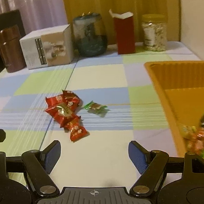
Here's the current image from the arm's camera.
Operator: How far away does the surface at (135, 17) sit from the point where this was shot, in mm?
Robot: 603 mm.
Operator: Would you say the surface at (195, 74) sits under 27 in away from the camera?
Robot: Yep.
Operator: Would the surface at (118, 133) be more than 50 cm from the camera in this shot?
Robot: Nope.
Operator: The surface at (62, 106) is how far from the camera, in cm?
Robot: 31.3 cm.
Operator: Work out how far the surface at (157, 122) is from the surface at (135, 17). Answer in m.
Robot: 0.509 m.
